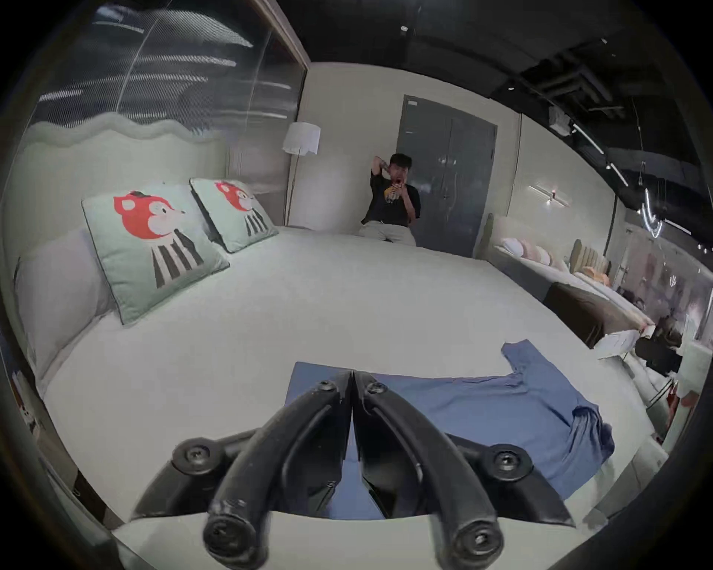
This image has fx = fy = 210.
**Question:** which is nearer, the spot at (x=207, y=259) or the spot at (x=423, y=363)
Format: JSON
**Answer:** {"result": "spot at (x=423, y=363)"}

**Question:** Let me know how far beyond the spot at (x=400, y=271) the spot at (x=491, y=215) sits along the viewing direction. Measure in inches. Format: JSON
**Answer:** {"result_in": 69.1}

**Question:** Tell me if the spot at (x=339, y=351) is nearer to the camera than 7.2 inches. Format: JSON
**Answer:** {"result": false}

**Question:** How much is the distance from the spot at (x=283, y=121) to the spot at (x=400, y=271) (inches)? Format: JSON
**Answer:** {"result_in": 95.8}

